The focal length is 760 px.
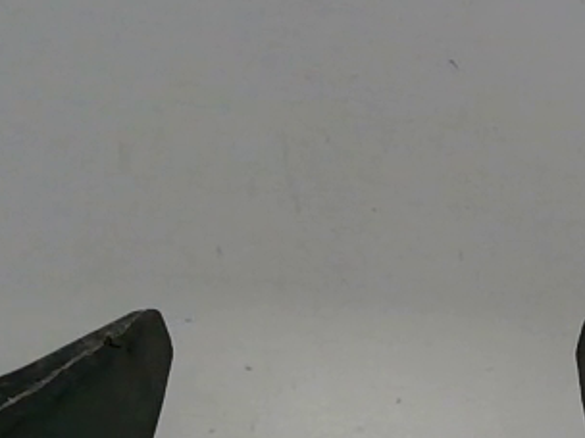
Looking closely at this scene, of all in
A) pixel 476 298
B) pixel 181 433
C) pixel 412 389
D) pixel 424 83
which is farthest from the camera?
pixel 424 83

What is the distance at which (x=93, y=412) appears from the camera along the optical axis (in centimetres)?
11.7

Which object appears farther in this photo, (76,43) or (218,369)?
(76,43)

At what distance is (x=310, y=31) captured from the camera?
0.604 m

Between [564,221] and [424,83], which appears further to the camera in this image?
[424,83]

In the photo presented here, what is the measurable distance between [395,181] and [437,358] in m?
0.136

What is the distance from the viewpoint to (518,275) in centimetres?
52.2

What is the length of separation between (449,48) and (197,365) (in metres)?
0.338

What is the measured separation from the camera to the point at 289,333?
1.561ft

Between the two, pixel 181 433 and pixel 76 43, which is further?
pixel 76 43

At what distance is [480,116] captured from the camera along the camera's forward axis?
0.591 m

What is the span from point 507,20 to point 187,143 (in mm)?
310

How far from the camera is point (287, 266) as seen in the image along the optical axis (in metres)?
0.498

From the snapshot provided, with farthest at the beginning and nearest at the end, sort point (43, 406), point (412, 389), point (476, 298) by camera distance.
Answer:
1. point (476, 298)
2. point (412, 389)
3. point (43, 406)

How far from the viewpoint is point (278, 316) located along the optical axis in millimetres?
480

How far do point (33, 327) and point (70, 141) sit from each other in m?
0.131

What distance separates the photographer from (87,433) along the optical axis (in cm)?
11.5

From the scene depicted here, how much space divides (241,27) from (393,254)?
0.216m

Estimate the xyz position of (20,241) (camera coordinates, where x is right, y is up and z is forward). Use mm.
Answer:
(-162, -14, 480)

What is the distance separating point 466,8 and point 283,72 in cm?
18.7

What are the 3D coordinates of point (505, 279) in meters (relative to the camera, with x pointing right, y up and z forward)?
(0.150, -0.043, 0.519)

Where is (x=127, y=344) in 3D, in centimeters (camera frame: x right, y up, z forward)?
(-2.7, -2.1, 13.2)

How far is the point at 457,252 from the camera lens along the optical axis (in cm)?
52.4
